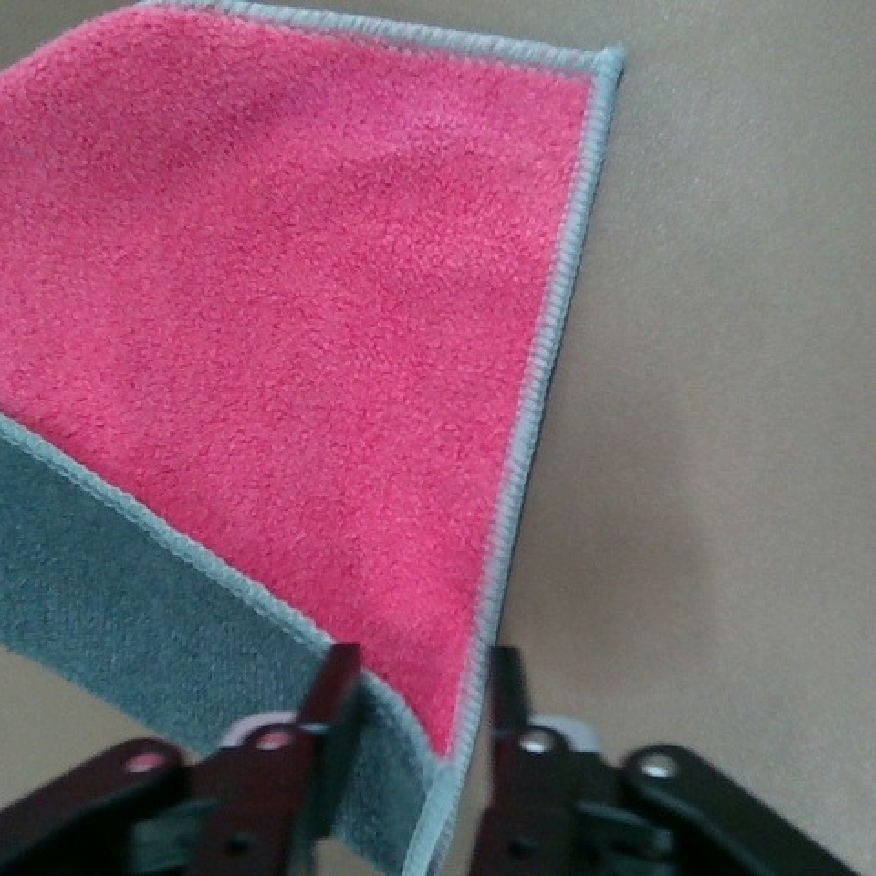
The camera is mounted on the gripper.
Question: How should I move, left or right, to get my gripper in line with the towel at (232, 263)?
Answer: left

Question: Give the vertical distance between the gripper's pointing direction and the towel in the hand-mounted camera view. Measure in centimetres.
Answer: up 10.3 cm

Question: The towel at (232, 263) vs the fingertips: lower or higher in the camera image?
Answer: higher

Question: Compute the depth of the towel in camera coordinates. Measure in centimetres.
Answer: 18.2 cm

